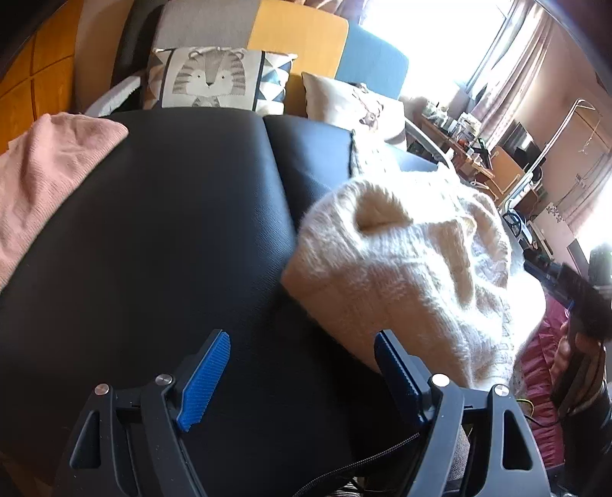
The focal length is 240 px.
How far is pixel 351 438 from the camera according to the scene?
0.443 feet

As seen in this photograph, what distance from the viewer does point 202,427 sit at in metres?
0.113

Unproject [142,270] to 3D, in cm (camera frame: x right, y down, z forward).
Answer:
(-12.6, 0.3, 15.6)

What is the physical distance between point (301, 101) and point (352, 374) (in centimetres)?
93.2

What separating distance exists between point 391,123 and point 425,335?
1.001 meters

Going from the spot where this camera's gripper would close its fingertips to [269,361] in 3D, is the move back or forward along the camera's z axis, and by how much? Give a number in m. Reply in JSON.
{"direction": "forward", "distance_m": 0.023}

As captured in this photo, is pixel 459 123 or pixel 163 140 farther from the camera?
pixel 459 123

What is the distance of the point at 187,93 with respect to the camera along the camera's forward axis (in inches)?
21.35

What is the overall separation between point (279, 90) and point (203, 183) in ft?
2.255

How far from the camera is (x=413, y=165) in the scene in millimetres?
480

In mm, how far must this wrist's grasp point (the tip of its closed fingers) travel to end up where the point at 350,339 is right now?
40

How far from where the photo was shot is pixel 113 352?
4.53 inches

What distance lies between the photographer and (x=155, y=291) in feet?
0.498

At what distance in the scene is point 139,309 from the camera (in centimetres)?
13.9

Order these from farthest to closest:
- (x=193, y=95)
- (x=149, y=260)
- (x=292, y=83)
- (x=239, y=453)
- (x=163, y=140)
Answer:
1. (x=292, y=83)
2. (x=193, y=95)
3. (x=163, y=140)
4. (x=149, y=260)
5. (x=239, y=453)

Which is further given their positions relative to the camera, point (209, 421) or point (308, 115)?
point (308, 115)

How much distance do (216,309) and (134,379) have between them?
0.268ft

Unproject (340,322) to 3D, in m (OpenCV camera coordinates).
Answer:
(0.026, 0.036, 0.150)

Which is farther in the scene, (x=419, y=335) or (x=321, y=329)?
(x=321, y=329)

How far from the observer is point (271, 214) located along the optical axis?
9.20 inches

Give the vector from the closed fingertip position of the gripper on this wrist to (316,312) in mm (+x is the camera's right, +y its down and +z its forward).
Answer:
(10, -4, 29)

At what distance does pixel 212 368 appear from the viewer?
92 millimetres

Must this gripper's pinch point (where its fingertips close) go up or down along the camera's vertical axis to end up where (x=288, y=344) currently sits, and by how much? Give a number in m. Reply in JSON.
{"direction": "down", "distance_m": 0.022}

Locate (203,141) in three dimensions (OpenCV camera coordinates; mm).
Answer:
(-138, -176, 275)

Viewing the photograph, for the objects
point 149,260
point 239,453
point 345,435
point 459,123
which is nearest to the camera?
point 239,453

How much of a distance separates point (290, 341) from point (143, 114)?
1.471ft

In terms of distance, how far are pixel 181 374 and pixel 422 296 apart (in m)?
0.135
